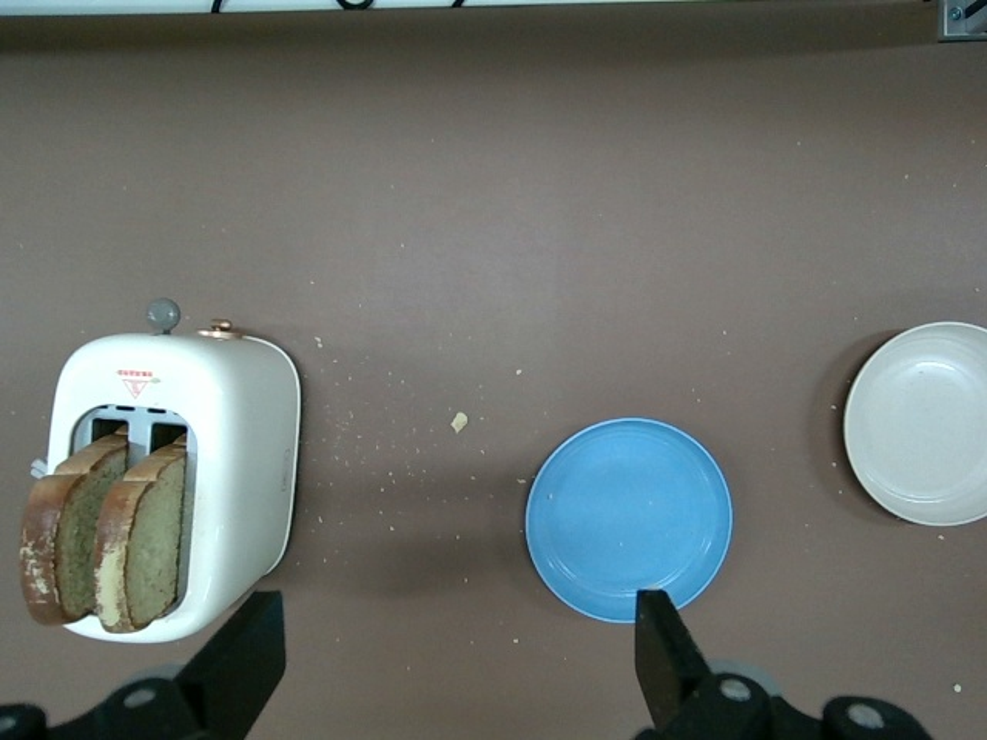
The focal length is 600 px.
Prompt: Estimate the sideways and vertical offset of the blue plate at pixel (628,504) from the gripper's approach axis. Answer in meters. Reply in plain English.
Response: In the gripper frame, pointing the fingers straight at the blue plate at pixel (628,504) calls for a shift of 0.136 m right and 0.100 m down.

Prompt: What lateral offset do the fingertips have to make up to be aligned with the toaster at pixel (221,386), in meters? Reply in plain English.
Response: The left-right offset of the toaster at pixel (221,386) with respect to the end effector is 0.188 m left.

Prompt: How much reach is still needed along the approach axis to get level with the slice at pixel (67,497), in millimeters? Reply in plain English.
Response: The approach depth from the fingertips to the slice at pixel (67,497) is about 195 mm.

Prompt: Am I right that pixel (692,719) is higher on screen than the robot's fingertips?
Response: No.

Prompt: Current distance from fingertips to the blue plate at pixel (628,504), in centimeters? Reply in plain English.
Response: Measured at the fingertips, my distance to the blue plate at pixel (628,504) is 44.7 cm.

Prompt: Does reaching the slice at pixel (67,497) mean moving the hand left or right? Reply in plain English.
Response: To grasp the slice at pixel (67,497), the jaws have to slide left.

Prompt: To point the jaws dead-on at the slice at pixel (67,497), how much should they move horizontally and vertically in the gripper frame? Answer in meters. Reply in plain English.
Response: Aligning the claw with the slice at pixel (67,497) in the gripper's own frame takes 0.254 m left and 0.029 m down.

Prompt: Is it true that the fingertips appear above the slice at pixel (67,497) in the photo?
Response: No.

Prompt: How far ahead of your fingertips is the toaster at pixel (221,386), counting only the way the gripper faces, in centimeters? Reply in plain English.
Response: The forward distance from the fingertips along the tool axis to the toaster at pixel (221,386) is 26.2 cm.

